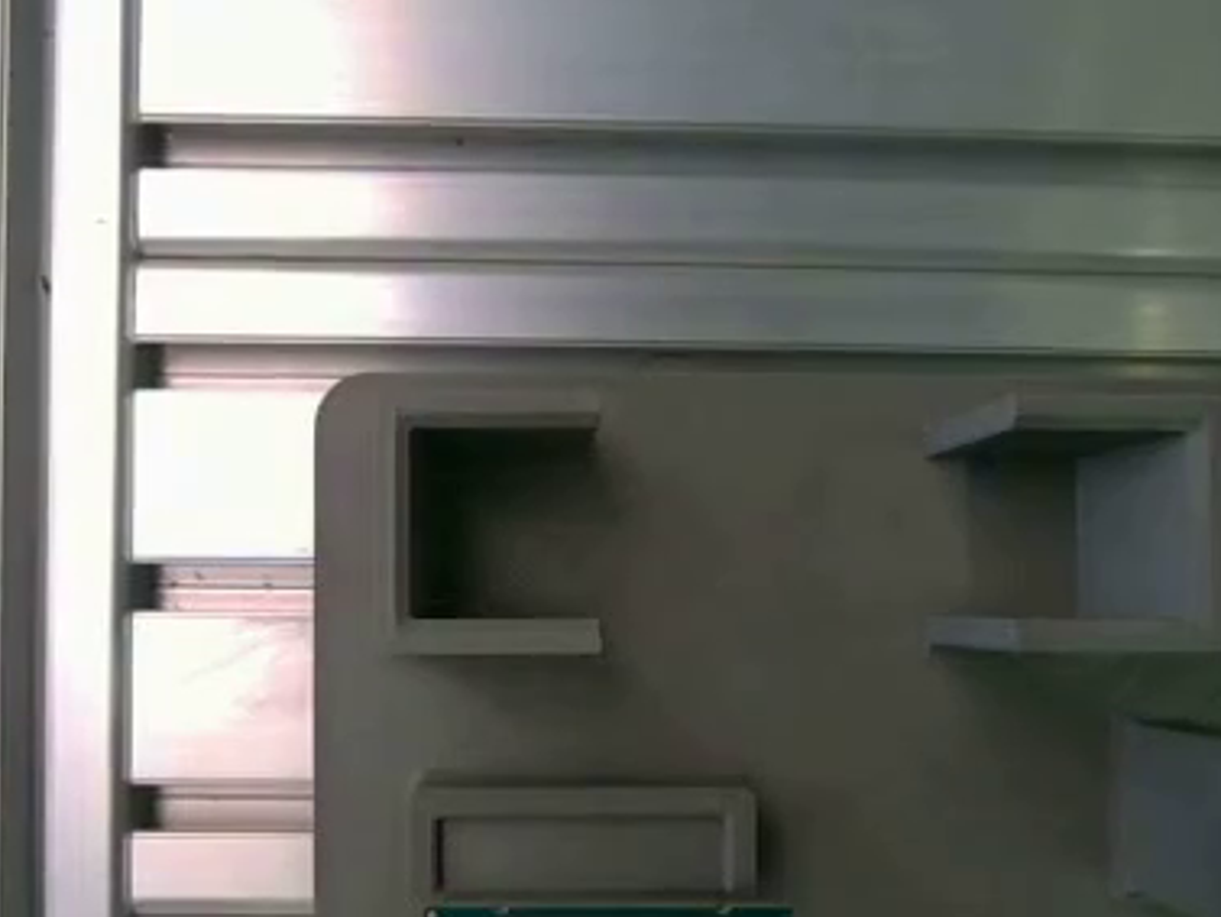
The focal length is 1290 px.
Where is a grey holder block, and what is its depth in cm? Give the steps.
Pixel: (1141, 455)
Opposite edges: (1078, 393), (1078, 652)
Size in pixels = 652 - 393 = 259 px
Real size ~ 3.9 cm
Distance = focal length * real size / size in pixels = 1290 * 3.9 / 259 = 19.4 cm
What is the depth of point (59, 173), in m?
0.23
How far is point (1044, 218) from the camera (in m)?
0.23
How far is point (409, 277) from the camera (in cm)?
23.3
